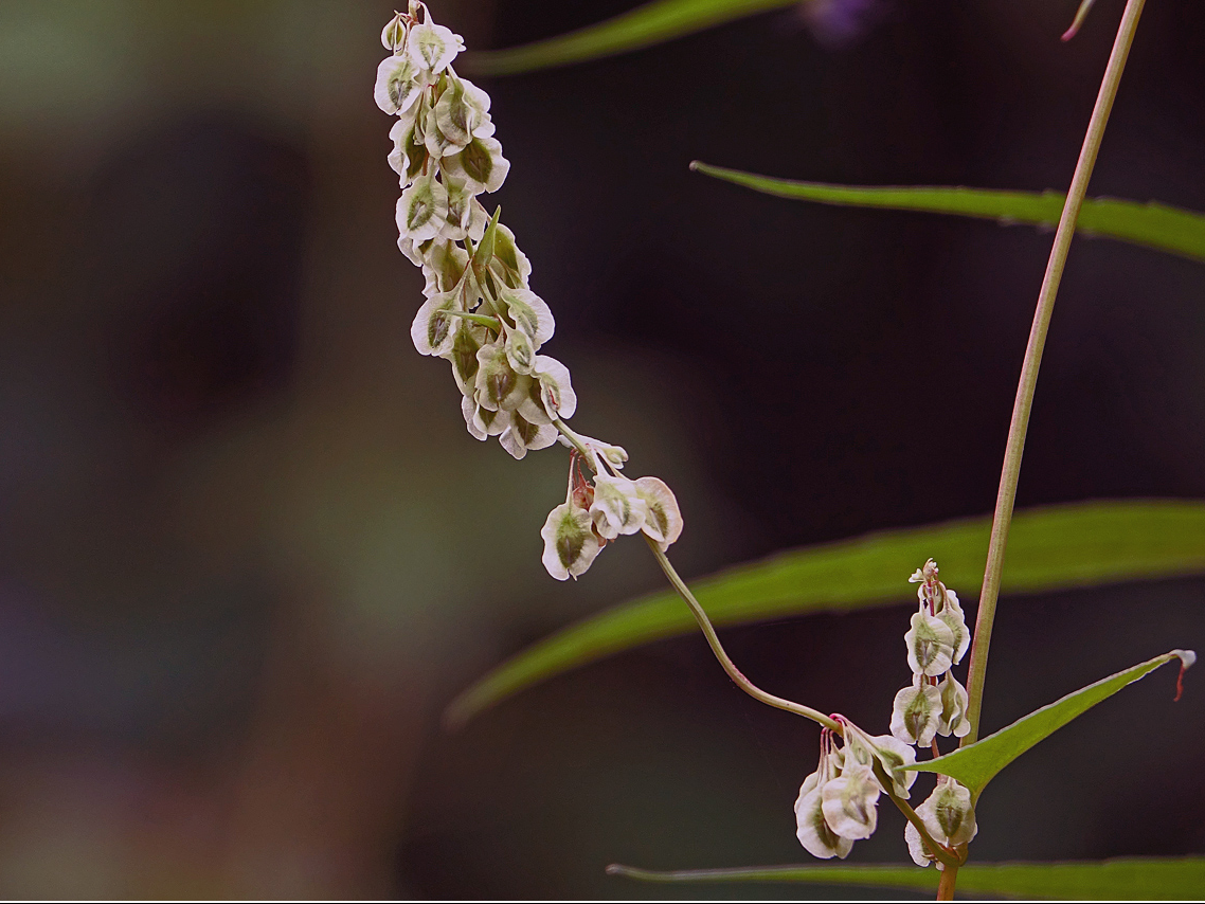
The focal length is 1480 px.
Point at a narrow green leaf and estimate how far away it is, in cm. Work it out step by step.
Position in the image: (1036, 727)
Edges: (909, 769), (1190, 650)
Size in the image = √((1190 - 909)² + (769 - 650)²) = 305 px
Actual size ≈ 3.8 cm
Depth = focal length × actual size / size in the image = 1480 × 3.8 / 305 = 18.4 cm
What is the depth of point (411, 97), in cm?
18.3
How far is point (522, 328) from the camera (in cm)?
18.3
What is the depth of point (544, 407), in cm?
18.3
